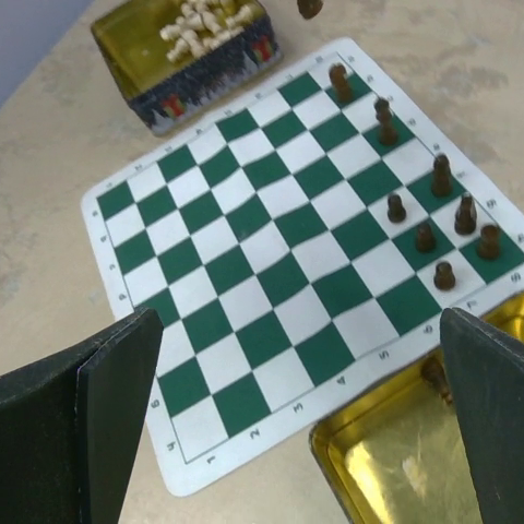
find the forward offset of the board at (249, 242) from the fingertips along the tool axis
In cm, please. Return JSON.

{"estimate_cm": 19.9}

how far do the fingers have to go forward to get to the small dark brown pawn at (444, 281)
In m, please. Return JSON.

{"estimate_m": 0.127}

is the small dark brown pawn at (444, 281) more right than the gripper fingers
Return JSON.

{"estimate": true}

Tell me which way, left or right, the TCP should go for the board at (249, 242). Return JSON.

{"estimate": "left"}

